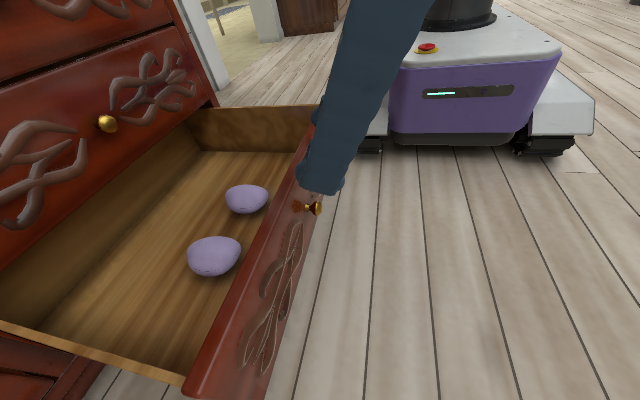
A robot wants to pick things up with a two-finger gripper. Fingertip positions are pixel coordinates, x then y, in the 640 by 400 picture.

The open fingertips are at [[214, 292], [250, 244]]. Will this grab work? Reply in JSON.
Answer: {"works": false, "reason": "slips"}

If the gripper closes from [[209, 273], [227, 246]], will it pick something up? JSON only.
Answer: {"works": false, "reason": "too_narrow"}

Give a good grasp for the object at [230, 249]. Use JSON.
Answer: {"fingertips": [[196, 283], [233, 238]]}

